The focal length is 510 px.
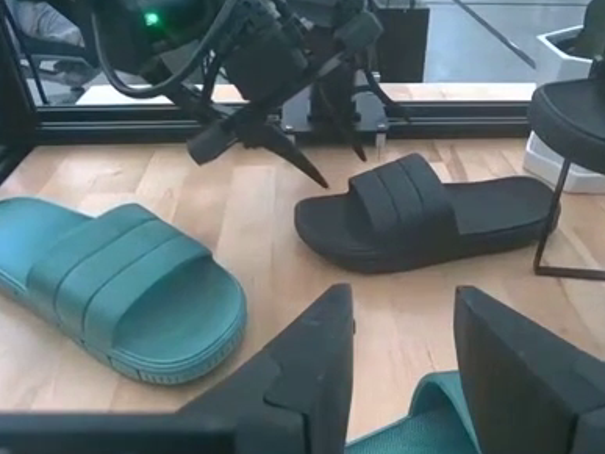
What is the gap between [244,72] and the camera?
15.14 inches

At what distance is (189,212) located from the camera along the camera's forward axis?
20.08 inches

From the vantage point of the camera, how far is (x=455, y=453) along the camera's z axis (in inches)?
9.84

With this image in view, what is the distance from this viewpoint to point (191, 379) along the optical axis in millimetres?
327

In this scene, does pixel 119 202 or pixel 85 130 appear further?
pixel 85 130

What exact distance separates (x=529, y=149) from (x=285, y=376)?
555 mm

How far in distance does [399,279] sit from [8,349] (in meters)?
0.29

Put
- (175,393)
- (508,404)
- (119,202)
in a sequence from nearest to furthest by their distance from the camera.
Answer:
(508,404) → (175,393) → (119,202)

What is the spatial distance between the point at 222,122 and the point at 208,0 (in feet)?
0.29

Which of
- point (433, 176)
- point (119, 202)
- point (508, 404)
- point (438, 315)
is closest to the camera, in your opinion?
point (508, 404)

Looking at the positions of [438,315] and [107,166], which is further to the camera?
[107,166]

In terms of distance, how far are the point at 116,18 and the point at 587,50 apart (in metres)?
0.42

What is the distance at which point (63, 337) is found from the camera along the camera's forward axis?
0.38 meters

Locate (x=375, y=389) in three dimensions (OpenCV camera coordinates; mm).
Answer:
(48, 105, 328)

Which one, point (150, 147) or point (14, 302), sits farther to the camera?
point (150, 147)

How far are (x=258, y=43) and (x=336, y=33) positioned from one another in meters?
0.07

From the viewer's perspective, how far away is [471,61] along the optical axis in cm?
307.6

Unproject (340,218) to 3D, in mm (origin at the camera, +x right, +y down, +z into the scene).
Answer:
(34, -7, 443)

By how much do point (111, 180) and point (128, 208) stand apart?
18.4 cm

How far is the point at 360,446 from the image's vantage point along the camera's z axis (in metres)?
0.27

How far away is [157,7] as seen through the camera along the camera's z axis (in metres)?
0.35

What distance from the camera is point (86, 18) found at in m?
0.37

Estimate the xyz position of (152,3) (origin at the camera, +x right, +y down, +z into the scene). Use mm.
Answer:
(-99, -148, 352)
